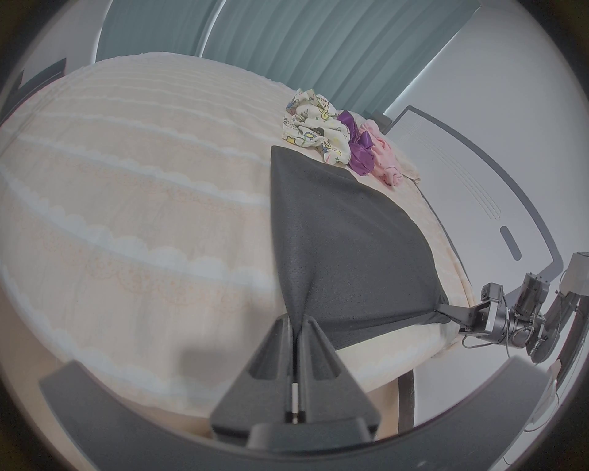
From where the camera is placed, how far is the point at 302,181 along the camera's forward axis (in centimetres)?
17.2

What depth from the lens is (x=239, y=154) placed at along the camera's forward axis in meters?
0.182

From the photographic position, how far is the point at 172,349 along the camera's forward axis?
0.206 ft

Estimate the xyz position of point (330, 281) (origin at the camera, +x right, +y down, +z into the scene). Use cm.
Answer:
(3.0, 3.8, 12.6)

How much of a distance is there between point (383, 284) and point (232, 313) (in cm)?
14.9

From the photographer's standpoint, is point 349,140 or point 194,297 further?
point 349,140

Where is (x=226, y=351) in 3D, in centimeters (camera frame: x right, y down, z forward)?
(-3.9, 6.7, 7.6)

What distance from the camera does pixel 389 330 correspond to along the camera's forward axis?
0.444 ft

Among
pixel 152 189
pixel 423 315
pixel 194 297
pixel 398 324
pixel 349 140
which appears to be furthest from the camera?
pixel 349 140

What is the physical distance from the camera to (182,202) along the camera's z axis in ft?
0.371

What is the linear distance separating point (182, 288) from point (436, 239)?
0.758 metres

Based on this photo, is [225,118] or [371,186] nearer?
[225,118]

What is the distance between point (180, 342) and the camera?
0.067m

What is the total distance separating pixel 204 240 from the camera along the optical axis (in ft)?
0.350

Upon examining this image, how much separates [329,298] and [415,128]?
4.555 ft

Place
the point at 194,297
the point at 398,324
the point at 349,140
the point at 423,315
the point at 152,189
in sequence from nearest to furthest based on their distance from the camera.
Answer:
the point at 194,297 < the point at 152,189 < the point at 398,324 < the point at 423,315 < the point at 349,140

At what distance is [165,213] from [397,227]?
0.290 m

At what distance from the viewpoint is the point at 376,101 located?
1175 mm

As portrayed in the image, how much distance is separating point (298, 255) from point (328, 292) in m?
0.038

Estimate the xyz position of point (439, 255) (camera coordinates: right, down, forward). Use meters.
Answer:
(0.472, 0.063, 0.403)

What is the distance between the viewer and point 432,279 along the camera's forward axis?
0.210m

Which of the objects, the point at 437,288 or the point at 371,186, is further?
the point at 371,186

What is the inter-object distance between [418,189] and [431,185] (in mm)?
86
